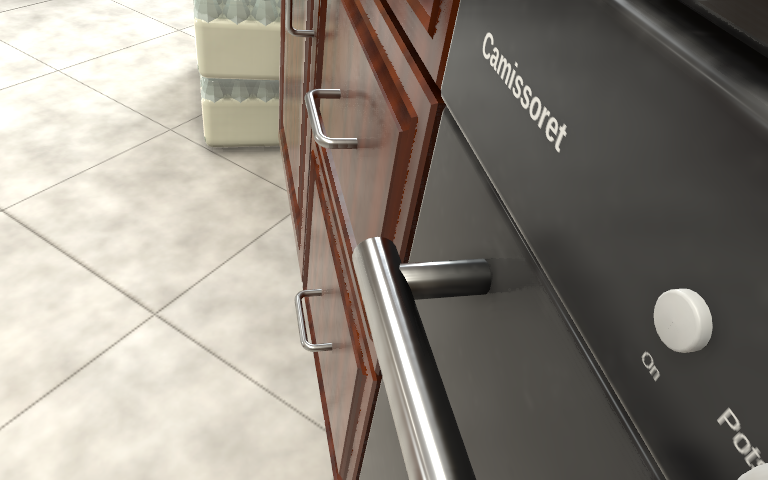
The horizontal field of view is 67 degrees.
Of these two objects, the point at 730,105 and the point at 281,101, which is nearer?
the point at 730,105

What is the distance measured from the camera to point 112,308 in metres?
1.081

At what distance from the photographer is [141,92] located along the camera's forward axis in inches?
65.73

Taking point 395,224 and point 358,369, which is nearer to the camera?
point 395,224

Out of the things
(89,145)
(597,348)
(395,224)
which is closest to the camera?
(597,348)

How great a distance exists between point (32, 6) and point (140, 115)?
82.9cm

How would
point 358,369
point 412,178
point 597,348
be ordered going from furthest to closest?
1. point 358,369
2. point 412,178
3. point 597,348

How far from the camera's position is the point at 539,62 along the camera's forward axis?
0.211 metres

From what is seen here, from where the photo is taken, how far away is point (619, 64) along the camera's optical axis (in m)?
0.168

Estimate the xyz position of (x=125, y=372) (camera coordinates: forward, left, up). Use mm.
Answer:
(984, 440, -226)

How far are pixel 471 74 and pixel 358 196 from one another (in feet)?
0.949

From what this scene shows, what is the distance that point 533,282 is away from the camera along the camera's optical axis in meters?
0.231

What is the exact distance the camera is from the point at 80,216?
49.33 inches

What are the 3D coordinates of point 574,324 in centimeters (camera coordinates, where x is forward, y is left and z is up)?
(20.7, -6.8, -3.0)

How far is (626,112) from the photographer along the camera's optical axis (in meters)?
0.166

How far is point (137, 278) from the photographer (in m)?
1.144

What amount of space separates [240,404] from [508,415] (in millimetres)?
795

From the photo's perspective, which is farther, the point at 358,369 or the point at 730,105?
the point at 358,369

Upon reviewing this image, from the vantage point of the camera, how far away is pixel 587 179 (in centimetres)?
18.6

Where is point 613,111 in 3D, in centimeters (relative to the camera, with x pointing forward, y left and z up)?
(17.2, -6.8, 3.8)

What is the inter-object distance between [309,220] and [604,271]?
753 mm

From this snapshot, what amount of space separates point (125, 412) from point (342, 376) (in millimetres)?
459

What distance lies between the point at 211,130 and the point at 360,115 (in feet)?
3.403
